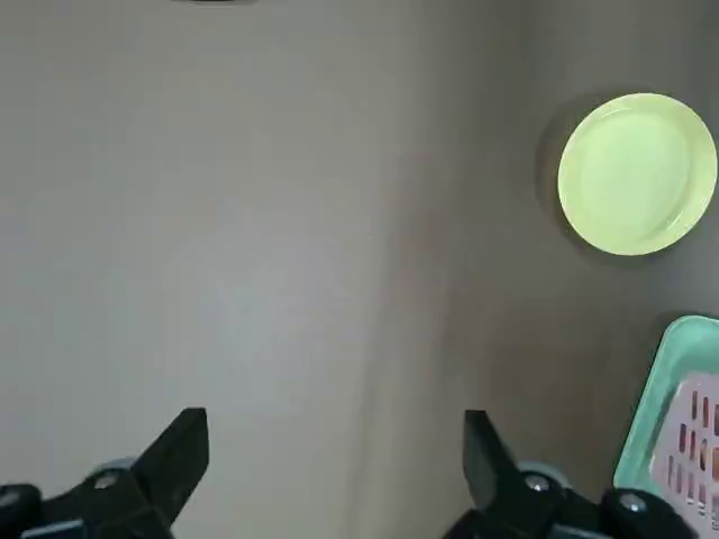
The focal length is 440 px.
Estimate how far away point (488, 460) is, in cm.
11.0
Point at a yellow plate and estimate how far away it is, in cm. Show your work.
Pixel: (637, 172)
Edges: (637, 93), (637, 255)
Span in pixels = 255 − 93 = 162 px
Real span ≈ 18.7 cm
Depth = focal length × real span ÷ span in pixels = 440 × 18.7 ÷ 162 = 50.8 cm
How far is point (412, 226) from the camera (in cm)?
53.2
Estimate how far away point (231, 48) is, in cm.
50.3
